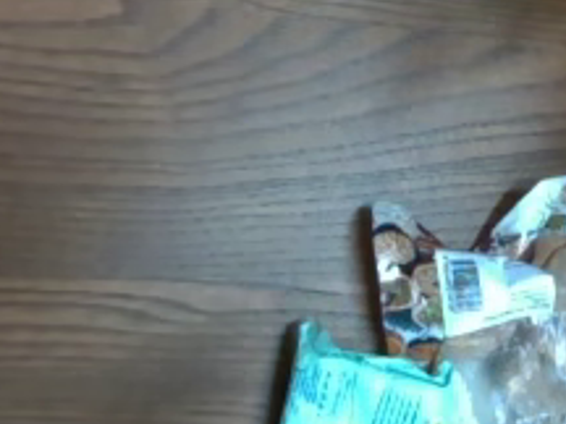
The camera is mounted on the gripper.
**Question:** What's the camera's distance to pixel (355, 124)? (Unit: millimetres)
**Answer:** 392

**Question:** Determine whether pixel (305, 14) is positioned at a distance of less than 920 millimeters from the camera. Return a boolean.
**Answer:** true

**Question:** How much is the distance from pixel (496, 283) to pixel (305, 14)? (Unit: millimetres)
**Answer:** 149

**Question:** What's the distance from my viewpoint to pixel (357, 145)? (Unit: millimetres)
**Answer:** 392

